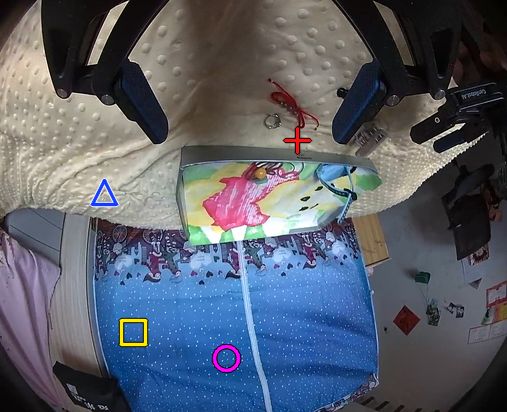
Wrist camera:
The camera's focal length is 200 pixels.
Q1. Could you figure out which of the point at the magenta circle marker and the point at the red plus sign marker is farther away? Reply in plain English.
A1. the point at the magenta circle marker

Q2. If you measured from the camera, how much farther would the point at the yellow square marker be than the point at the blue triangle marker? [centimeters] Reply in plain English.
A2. The gap is 32.0 centimeters.

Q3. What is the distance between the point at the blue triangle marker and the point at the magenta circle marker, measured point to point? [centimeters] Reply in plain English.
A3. It comes to 82.7 centimeters.

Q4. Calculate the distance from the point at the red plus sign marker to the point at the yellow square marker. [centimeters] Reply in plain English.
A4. Roughly 94.5 centimeters in a straight line.

